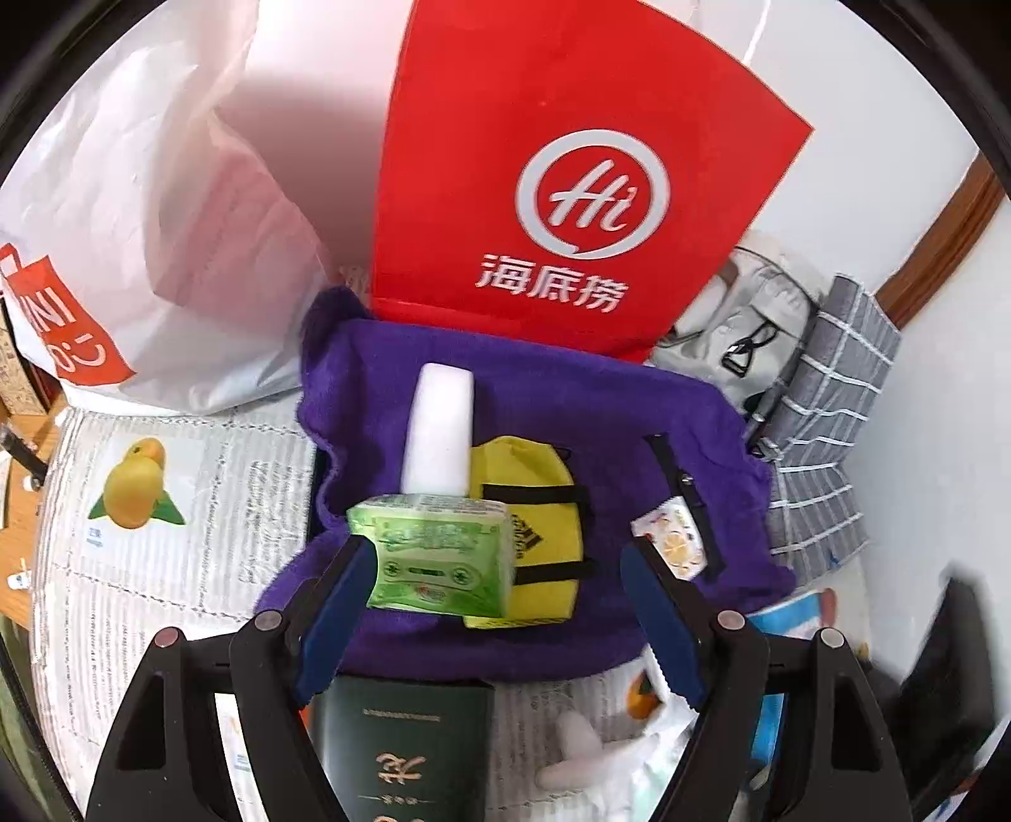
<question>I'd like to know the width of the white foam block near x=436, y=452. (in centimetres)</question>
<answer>Just about 3.3 centimetres.</answer>
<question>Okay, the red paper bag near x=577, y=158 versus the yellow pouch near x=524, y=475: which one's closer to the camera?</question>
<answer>The red paper bag is nearer the lens.</answer>
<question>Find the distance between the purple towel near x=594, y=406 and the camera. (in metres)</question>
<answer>0.305 metres, roughly.</answer>
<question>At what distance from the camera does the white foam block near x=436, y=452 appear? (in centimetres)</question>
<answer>Estimated at 18.7 centimetres.</answer>
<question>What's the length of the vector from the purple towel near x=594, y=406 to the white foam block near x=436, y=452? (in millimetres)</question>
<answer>Estimated: 163 millimetres.</answer>
